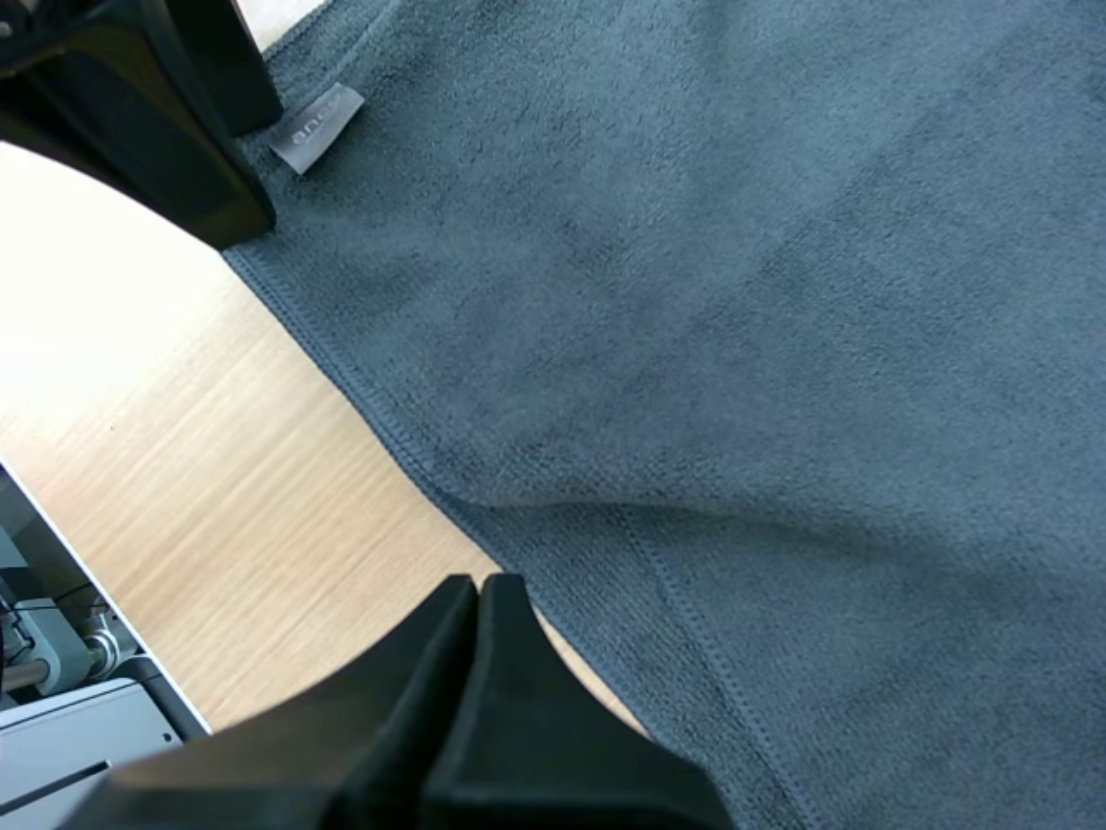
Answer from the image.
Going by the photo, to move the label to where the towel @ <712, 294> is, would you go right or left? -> Right.
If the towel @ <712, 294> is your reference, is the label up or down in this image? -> Up.
